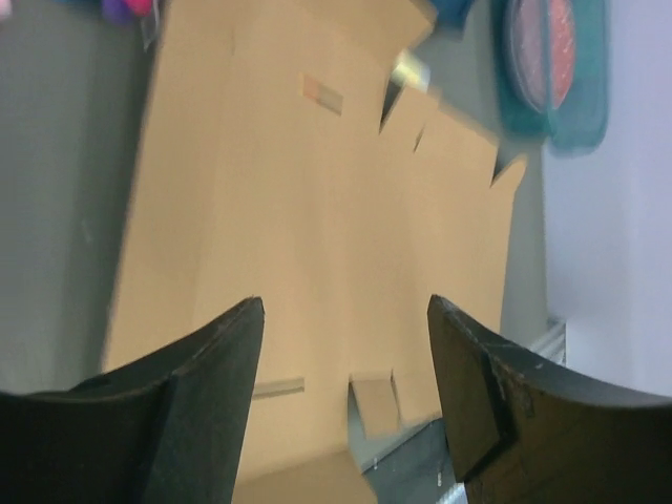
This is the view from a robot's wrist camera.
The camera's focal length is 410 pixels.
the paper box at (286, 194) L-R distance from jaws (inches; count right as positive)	-2
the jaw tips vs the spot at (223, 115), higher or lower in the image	lower
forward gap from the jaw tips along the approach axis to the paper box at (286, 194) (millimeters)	183
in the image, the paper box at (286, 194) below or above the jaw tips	above
